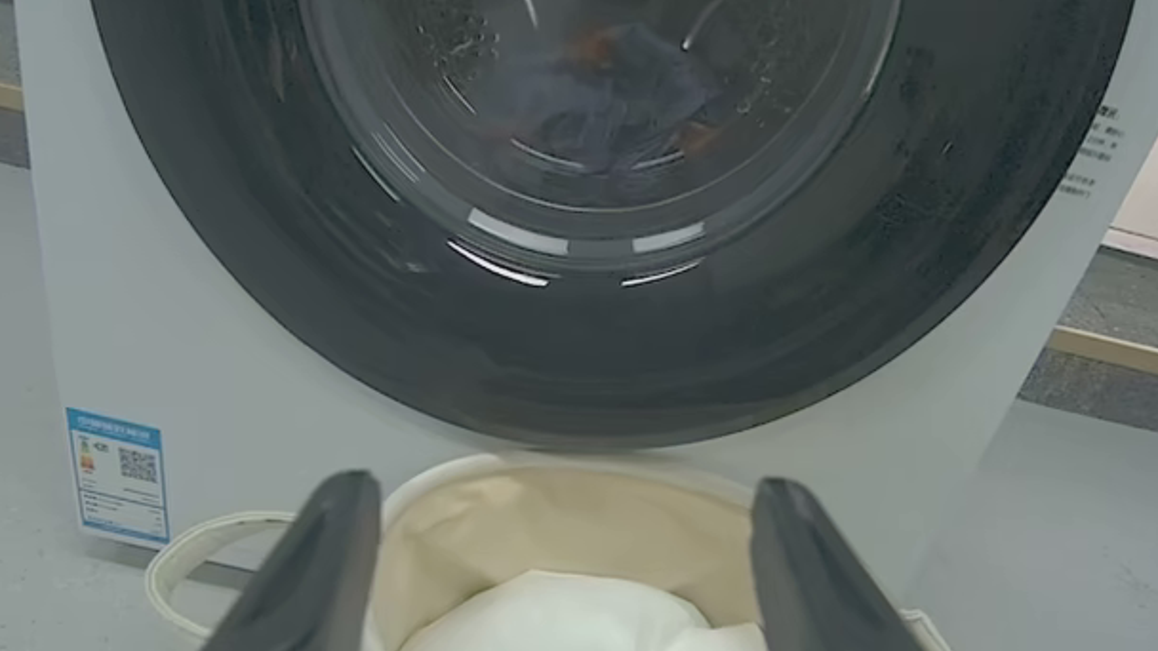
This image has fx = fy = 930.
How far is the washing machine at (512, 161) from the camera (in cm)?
50.6
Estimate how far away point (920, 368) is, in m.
0.549
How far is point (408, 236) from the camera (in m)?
0.516
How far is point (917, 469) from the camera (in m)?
0.586
